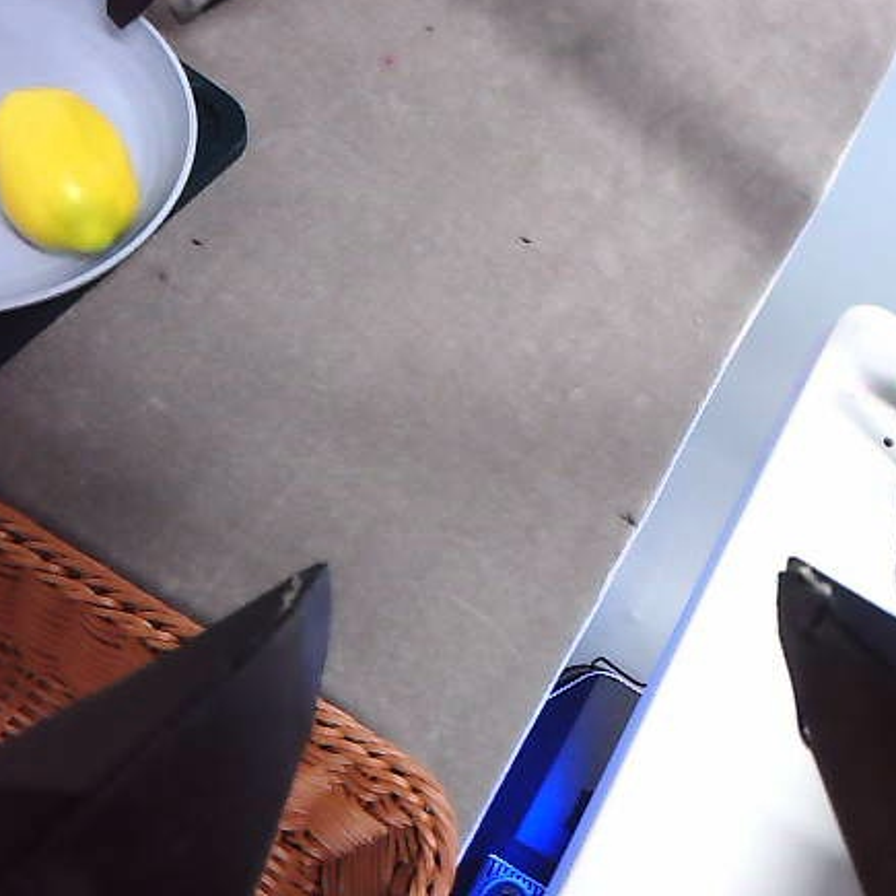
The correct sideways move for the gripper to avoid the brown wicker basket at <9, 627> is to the right.
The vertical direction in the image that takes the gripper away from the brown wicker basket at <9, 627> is up.
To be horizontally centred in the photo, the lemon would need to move right.
